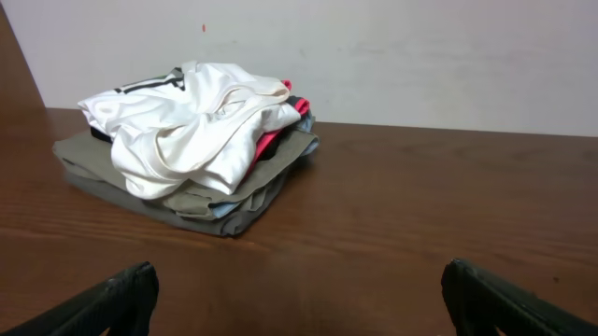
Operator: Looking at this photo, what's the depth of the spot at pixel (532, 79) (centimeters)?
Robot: 55.0 centimeters
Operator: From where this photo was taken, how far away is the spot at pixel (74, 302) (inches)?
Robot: 2.5 inches
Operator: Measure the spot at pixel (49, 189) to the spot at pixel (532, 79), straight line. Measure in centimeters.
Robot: 78.8 centimeters
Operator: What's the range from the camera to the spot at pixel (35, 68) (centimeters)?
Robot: 57.2 centimeters
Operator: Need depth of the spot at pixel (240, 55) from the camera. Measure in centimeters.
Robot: 54.7 centimeters
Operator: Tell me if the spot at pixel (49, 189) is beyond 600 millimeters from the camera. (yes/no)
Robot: no
